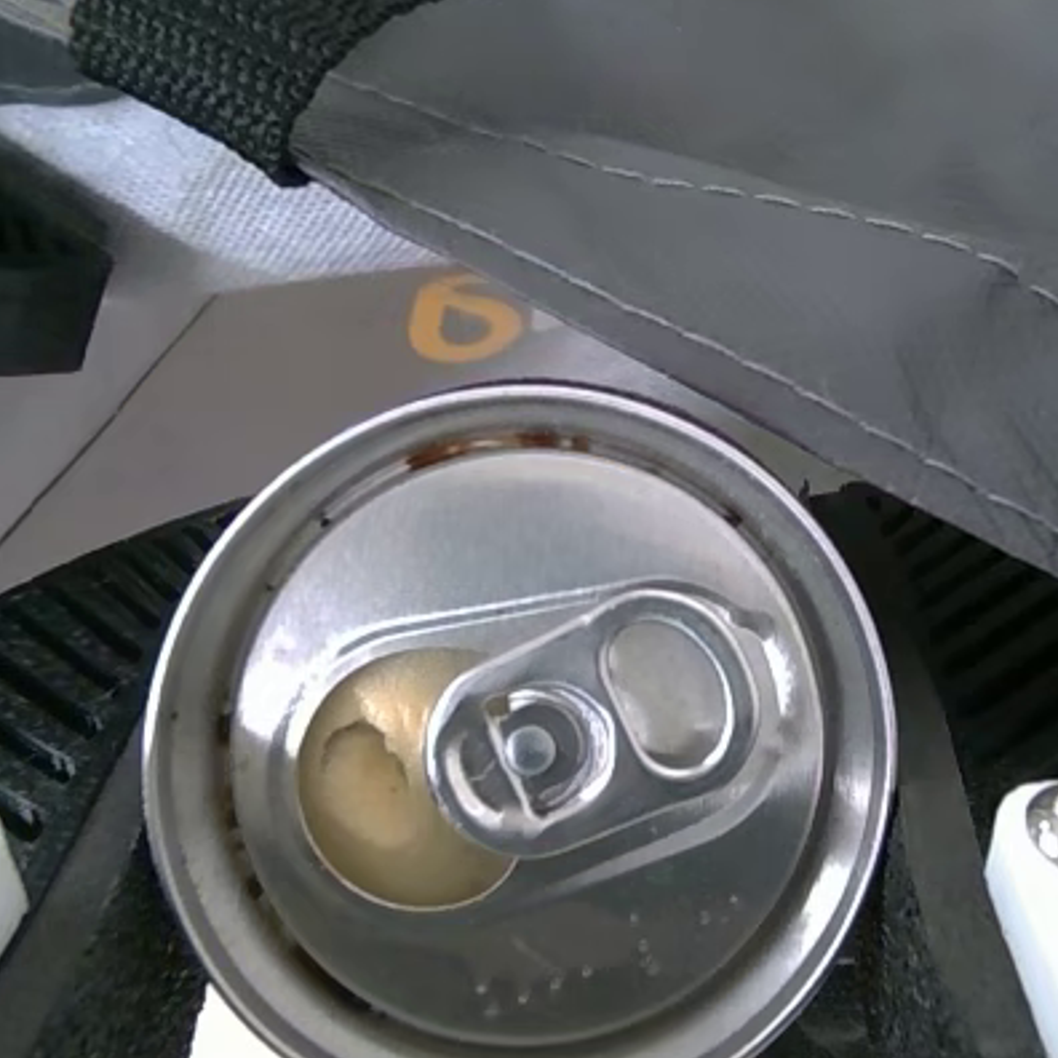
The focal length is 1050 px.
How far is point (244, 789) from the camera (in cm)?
8.0
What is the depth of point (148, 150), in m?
0.141
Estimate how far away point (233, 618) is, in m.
0.082
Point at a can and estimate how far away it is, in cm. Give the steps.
Position in the image: (519, 722)
Opposite edges: (145, 740), (891, 740)
Size in pixels = 891 − 145 = 746 px
Actual size ≈ 5.5 cm
Depth = focal length × actual size / size in pixels = 1050 × 5.5 / 746 = 7.7 cm
